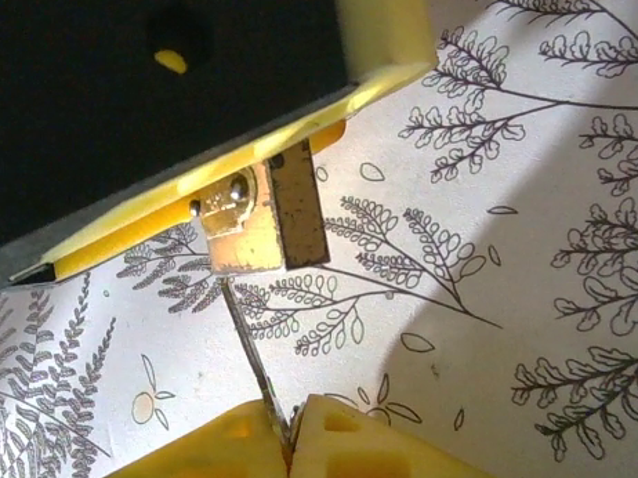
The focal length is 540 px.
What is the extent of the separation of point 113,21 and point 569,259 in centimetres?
7.5

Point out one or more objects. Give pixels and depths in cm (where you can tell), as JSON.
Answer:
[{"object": "padlock mid-counter", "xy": [245, 217], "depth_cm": 7.9}, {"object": "key", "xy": [252, 359]}]

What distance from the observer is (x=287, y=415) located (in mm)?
100

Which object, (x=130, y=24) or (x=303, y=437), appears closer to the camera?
(x=130, y=24)

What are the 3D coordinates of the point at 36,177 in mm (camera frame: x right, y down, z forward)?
(-20, -4, 37)

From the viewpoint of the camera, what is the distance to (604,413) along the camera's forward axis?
7.8 cm

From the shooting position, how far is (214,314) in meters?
0.129

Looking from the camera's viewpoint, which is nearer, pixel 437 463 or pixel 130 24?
pixel 130 24

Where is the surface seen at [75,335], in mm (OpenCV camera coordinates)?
(-75, 30, 162)

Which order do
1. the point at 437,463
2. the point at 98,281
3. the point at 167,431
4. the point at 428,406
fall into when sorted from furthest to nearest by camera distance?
1. the point at 98,281
2. the point at 167,431
3. the point at 428,406
4. the point at 437,463

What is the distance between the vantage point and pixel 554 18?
0.101 metres

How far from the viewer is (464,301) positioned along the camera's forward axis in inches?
3.72

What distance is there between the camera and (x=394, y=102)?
0.383ft

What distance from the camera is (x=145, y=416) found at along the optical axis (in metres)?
0.132

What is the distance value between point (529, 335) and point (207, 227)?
0.053m

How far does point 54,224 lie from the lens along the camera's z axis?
0.128 ft

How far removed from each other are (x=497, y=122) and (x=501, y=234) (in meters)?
0.022
